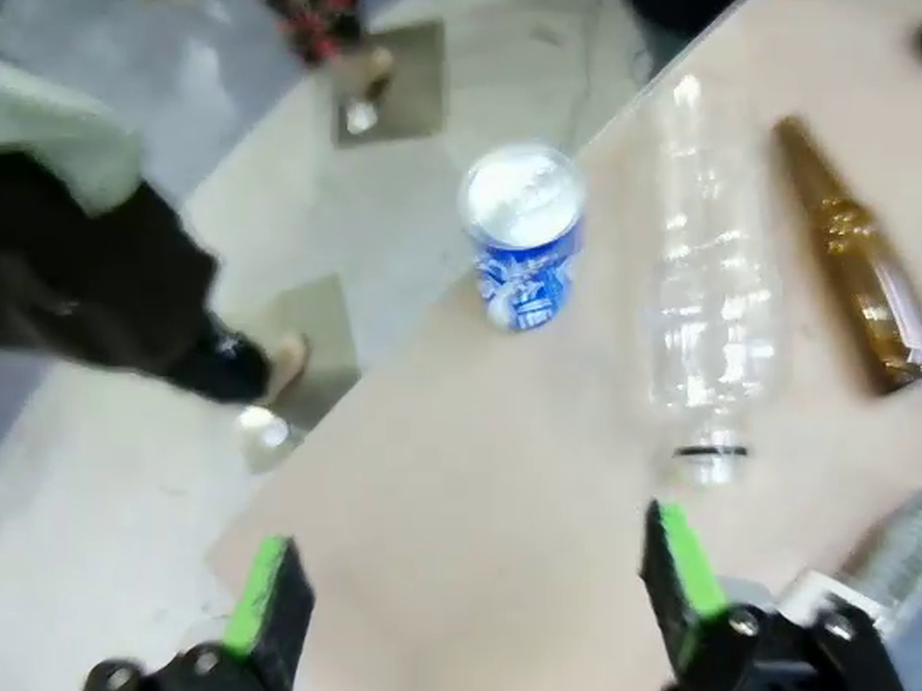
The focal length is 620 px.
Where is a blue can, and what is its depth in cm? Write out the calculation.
Position in the image: (522, 195)
Edge pixels: (478, 246), (582, 223)
Size in the image = sqrt((582 - 478)**2 + (246 - 223)**2) = 107 px
Actual size ~ 4.8 cm
Distance from the camera = focal length * actual size / size in the image = 620 * 4.8 / 107 = 27.8 cm
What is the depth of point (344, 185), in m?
1.45
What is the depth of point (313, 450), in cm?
39.4
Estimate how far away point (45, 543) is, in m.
1.43
